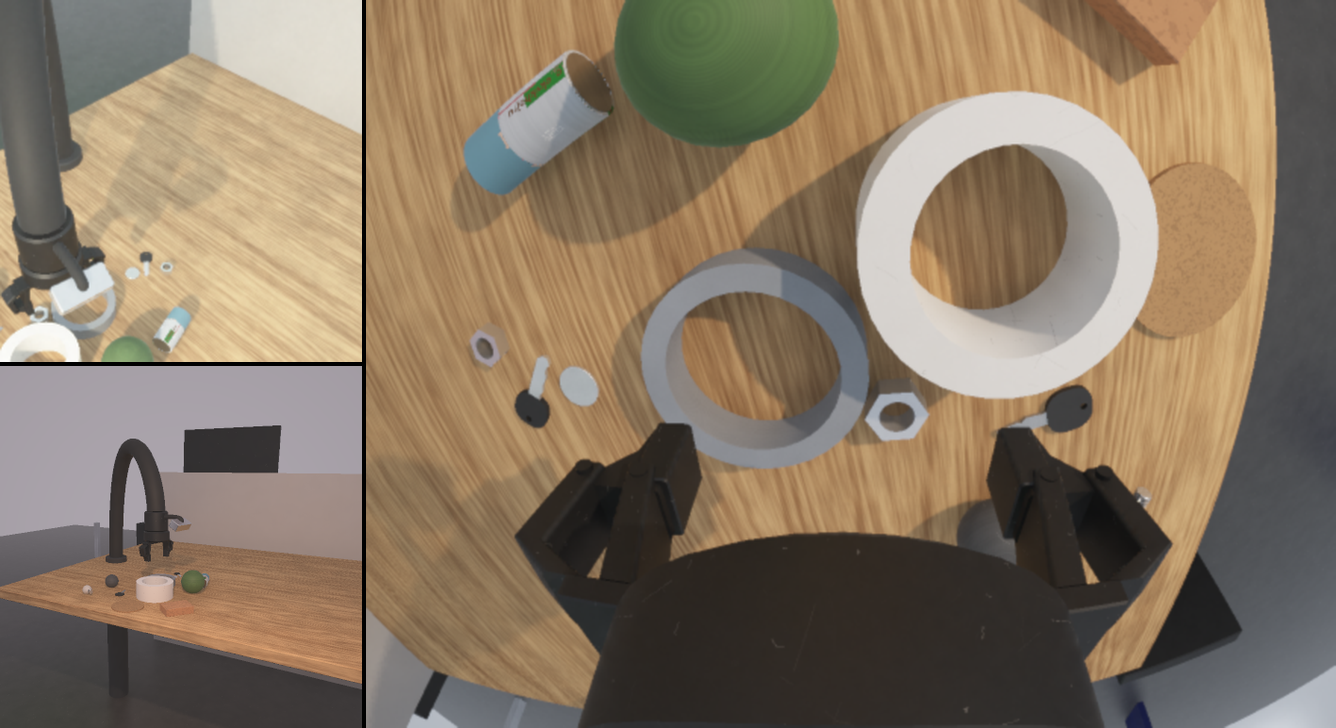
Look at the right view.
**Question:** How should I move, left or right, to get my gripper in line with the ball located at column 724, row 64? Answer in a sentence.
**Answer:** The lateral correction needed for the ball located at column 724, row 64 is to the left.

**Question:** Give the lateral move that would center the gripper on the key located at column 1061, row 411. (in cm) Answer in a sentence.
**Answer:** Measured left/right from the fingertips, the key located at column 1061, row 411 sits 11.0 cm right.

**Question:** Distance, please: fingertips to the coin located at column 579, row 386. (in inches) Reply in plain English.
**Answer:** Straight-line range from the fingertips to the coin located at column 579, row 386: 6.9 in.

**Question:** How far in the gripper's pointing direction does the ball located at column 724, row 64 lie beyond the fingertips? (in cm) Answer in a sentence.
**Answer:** The forward offset of the ball located at column 724, row 64 from the gripper's fingertips along the tool axis is 3.3 cm.

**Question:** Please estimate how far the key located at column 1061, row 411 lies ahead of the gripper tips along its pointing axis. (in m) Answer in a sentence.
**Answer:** In the gripper's forward direction, the gap from the tips to the key located at column 1061, row 411 measures 0.094 m.

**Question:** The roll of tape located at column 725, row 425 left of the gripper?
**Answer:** Yes.

